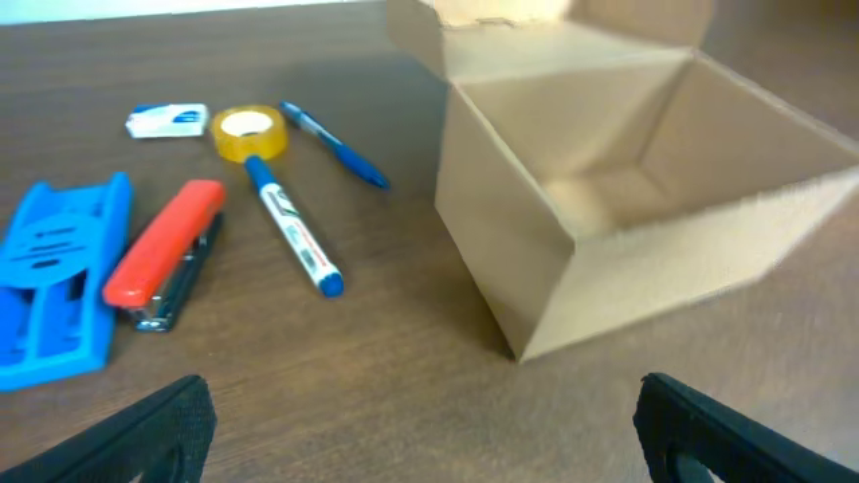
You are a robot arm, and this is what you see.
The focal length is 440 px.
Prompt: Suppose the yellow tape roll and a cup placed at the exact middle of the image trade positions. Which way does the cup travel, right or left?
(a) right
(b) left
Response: (b) left

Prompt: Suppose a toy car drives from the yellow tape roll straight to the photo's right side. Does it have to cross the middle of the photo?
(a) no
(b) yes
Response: (b) yes

